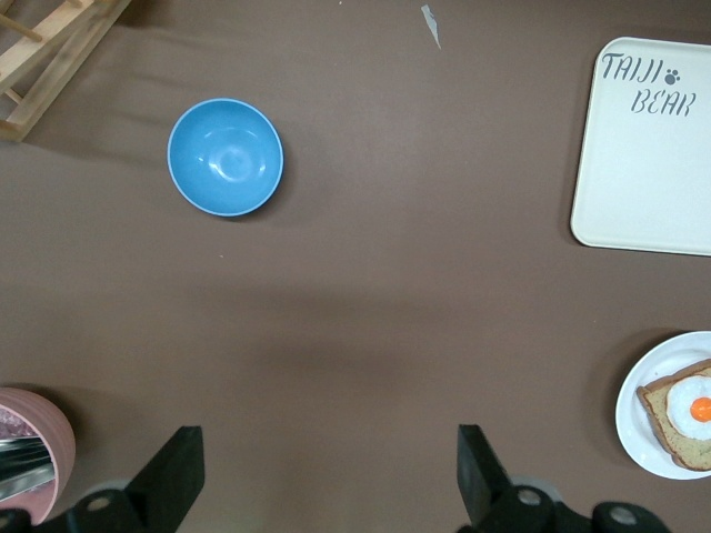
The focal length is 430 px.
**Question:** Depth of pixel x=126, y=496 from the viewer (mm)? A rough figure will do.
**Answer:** 108

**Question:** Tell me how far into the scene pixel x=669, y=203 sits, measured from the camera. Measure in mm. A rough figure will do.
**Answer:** 577

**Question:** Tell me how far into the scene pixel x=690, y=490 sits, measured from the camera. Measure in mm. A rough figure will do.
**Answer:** 647

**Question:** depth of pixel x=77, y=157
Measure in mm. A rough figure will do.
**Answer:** 544

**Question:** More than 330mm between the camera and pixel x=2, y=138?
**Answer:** Yes

